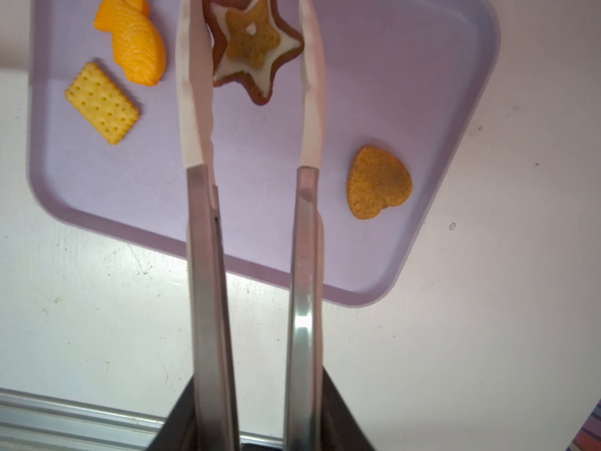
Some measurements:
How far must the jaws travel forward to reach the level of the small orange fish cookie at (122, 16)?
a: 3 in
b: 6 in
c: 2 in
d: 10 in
b
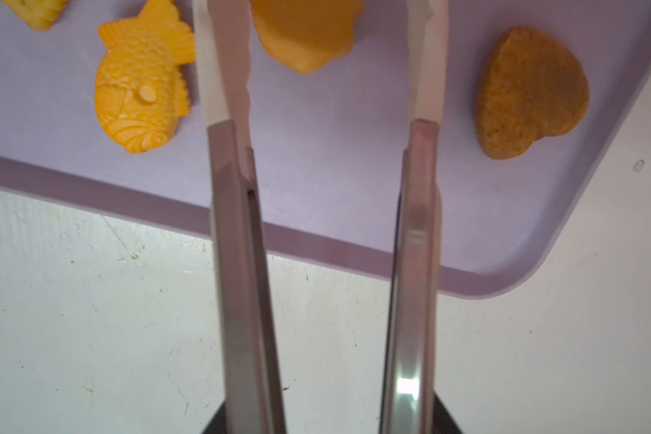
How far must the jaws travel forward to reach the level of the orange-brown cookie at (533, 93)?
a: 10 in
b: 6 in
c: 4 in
c
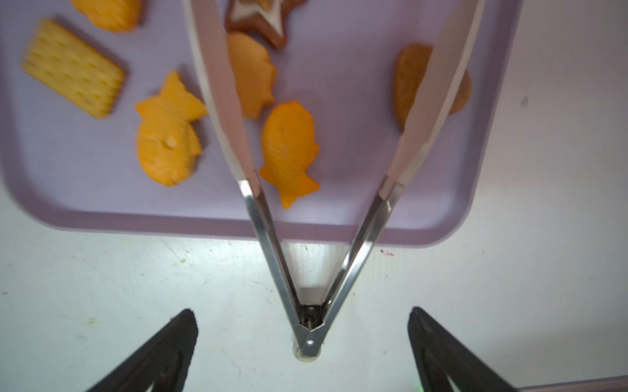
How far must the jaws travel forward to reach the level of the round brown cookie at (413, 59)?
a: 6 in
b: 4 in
b
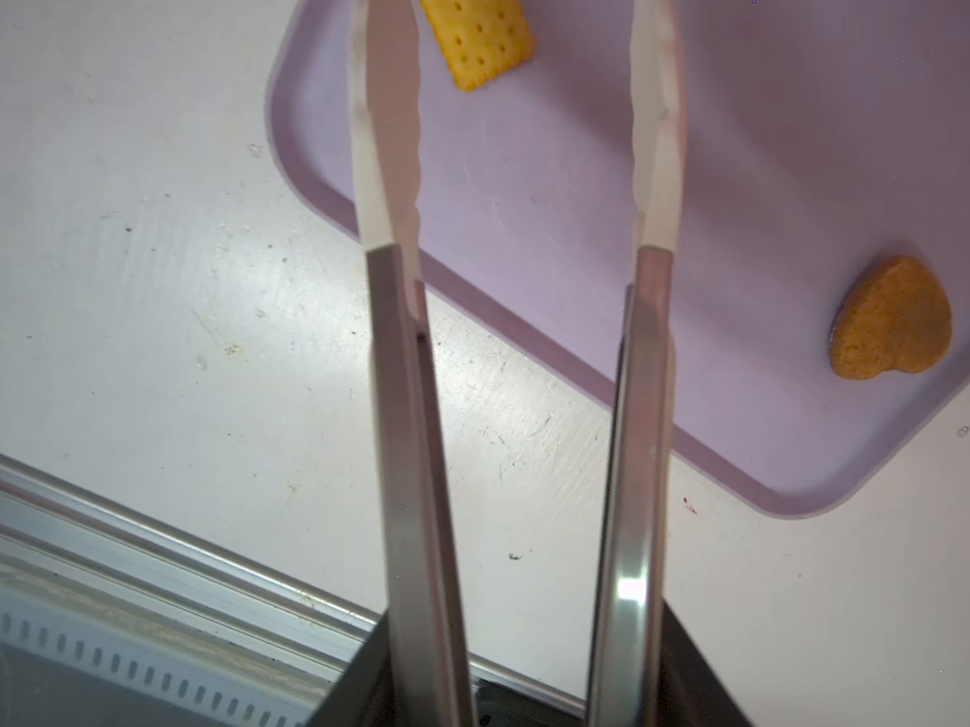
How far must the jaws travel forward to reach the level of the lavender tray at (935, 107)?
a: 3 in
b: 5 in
b
